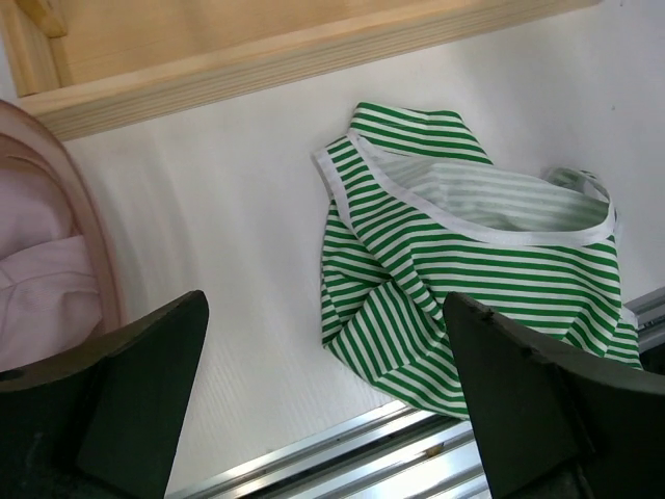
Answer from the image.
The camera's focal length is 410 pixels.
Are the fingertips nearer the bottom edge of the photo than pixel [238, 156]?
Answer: Yes
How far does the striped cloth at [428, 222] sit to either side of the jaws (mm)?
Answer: Right by 79 millimetres
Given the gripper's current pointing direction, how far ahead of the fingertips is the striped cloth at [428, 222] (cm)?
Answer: 15.4 centimetres
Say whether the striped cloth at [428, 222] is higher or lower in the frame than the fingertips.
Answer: Higher
